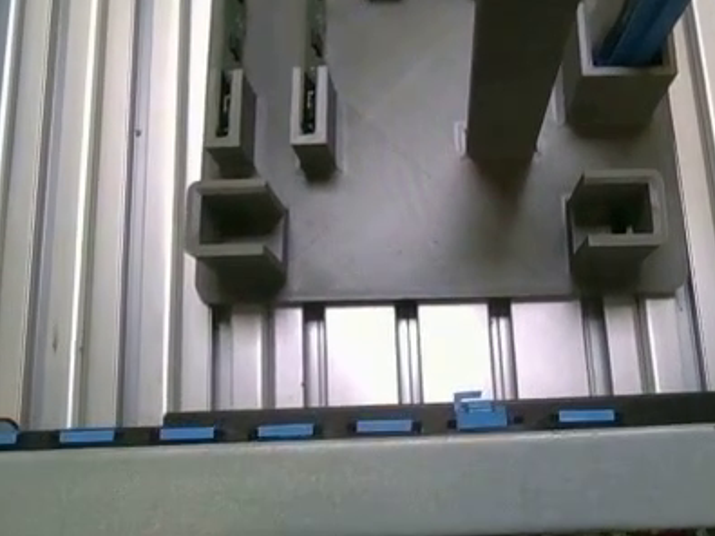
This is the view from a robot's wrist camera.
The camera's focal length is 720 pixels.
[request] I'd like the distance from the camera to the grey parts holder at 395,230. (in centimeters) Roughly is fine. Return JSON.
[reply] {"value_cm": 31}
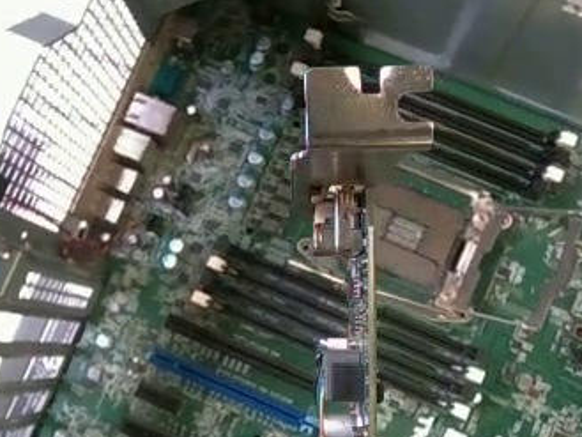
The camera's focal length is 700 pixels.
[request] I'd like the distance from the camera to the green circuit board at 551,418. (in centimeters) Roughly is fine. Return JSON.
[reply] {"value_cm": 36}
